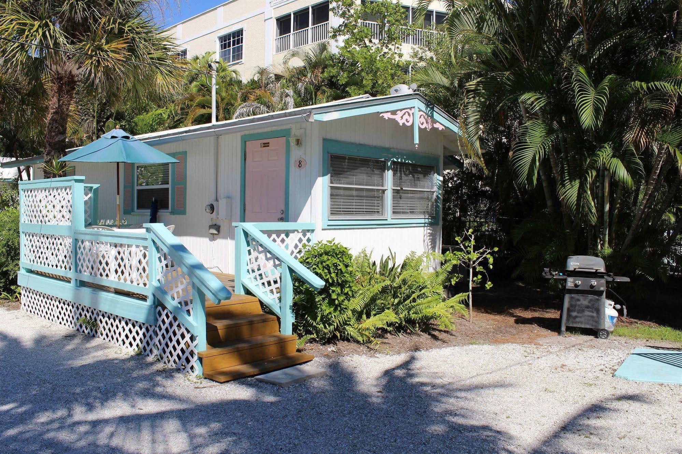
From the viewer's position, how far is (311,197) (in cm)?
784

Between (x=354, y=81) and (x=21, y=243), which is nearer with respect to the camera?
(x=21, y=243)

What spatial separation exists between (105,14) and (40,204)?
3.87 m

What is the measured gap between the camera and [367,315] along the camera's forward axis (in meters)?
7.10

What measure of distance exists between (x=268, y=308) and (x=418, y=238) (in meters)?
3.91

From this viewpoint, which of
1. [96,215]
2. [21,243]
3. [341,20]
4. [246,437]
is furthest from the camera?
[341,20]

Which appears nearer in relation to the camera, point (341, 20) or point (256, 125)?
point (256, 125)

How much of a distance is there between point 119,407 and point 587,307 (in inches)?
235

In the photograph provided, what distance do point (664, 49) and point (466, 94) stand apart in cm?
285

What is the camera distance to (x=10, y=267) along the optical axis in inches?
367

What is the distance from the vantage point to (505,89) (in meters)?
8.89

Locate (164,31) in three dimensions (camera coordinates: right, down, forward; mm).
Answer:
(-3381, -3752, 10695)

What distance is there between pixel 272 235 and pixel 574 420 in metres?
4.15

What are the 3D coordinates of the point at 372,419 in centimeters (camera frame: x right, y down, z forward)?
(25, 154, 445)

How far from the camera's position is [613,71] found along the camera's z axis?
8688mm

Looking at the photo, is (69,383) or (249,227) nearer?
(69,383)

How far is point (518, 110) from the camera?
10578mm

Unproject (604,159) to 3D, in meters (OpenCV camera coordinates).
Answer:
(3.67, -0.94, 7.76)

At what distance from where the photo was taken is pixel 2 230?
948cm

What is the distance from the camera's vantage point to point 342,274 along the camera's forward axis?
20.9 feet

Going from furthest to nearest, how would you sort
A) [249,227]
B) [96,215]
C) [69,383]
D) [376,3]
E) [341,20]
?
[341,20] → [376,3] → [96,215] → [249,227] → [69,383]

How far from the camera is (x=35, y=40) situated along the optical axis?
363 inches

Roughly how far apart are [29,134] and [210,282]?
9752 mm
